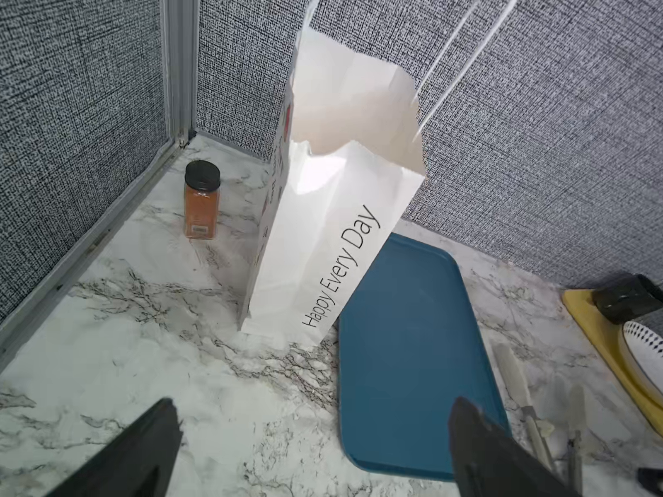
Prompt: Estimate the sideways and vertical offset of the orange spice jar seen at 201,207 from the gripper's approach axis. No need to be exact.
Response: 14 centimeters to the left, 3 centimeters down.

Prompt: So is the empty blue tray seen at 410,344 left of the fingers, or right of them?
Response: Right.

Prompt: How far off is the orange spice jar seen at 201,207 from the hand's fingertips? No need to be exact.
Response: 32 centimeters.

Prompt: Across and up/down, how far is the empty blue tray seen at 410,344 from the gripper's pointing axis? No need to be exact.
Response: 16 centimeters to the right, 22 centimeters down.

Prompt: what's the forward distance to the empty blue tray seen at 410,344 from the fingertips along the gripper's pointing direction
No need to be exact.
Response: 26 centimeters.

